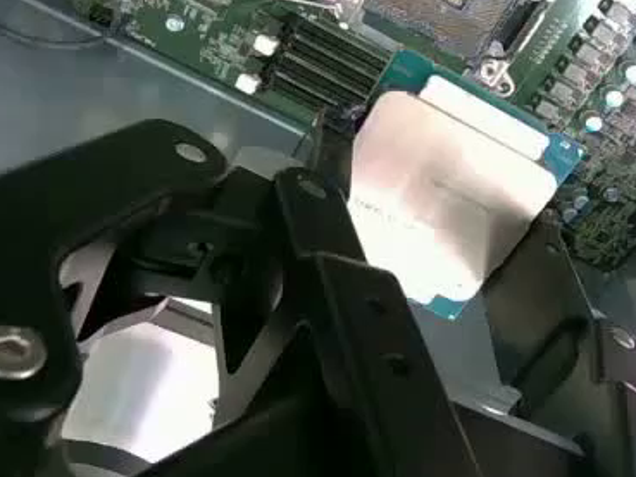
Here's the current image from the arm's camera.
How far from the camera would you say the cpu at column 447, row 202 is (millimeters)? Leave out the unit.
145

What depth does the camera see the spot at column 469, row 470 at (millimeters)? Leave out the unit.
68

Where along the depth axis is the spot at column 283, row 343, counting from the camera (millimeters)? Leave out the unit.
93

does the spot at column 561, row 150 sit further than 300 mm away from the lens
no

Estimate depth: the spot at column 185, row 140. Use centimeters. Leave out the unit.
11.0

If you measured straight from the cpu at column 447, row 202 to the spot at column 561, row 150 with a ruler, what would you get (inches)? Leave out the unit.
1.1

